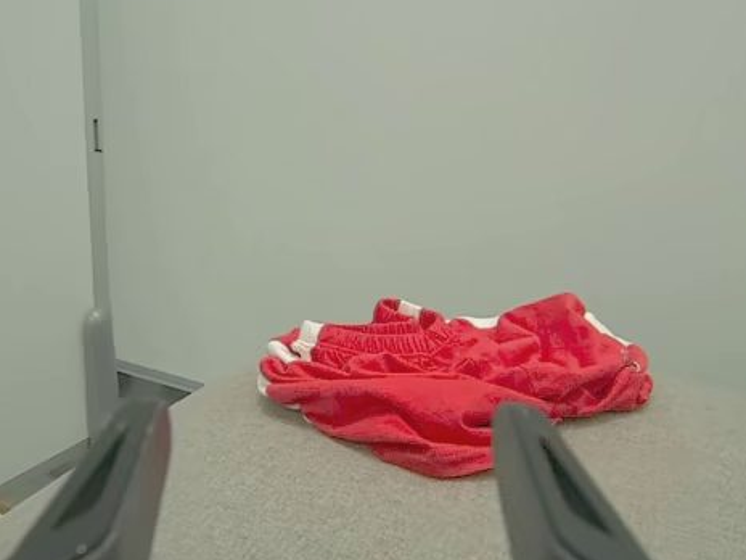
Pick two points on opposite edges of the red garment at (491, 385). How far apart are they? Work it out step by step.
True size ≈ 24.4 cm
Opposite edges: (266, 394), (650, 380)
Apparent size = sqrt((650 - 266)^2 + (394 - 380)^2) = 384 px
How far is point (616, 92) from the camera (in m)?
0.813
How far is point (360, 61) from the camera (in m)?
0.923
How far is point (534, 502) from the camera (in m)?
0.088
